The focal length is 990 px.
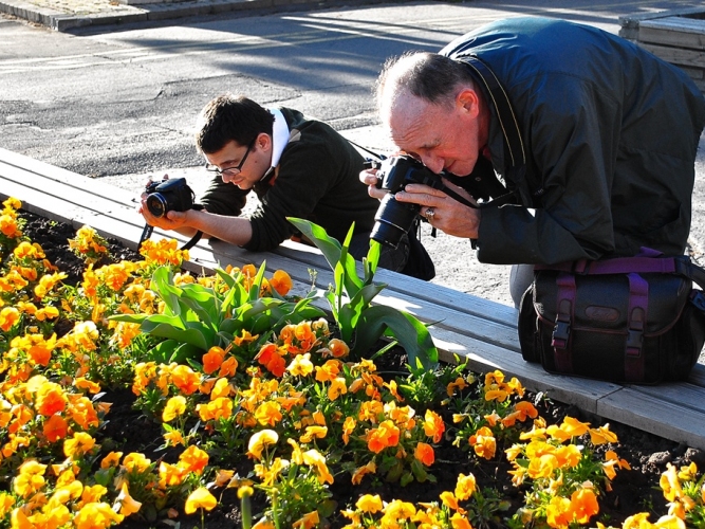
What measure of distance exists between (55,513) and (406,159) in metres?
1.41

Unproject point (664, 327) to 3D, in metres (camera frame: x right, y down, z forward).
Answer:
(0.84, 0.17, 2.68)

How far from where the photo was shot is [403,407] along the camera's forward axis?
7.97 ft

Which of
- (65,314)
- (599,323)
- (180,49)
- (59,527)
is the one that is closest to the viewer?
(59,527)

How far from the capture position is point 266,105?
26.3ft

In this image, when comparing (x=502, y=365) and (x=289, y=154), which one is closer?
(x=502, y=365)

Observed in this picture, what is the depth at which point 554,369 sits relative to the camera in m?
2.83

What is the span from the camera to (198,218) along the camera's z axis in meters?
3.69

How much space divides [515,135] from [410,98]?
1.00 feet

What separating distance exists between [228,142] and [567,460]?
1.99 meters

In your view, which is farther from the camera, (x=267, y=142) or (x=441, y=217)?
(x=267, y=142)

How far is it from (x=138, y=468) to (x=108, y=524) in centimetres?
33

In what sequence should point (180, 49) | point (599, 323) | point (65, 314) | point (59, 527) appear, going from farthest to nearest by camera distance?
1. point (180, 49)
2. point (65, 314)
3. point (599, 323)
4. point (59, 527)

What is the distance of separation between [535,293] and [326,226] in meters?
1.53

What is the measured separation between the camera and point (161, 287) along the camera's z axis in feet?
9.62

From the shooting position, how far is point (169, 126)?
7.43m

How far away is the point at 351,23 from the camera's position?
12821 millimetres

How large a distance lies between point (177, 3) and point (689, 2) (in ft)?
25.5

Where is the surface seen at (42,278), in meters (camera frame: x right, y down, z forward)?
(-1.02, 0.05, 3.28)

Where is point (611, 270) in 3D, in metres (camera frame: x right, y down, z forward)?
(0.72, 0.02, 2.74)

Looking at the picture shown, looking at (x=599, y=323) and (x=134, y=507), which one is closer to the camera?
(x=134, y=507)

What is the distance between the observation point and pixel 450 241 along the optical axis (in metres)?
5.13

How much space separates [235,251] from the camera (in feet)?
12.7
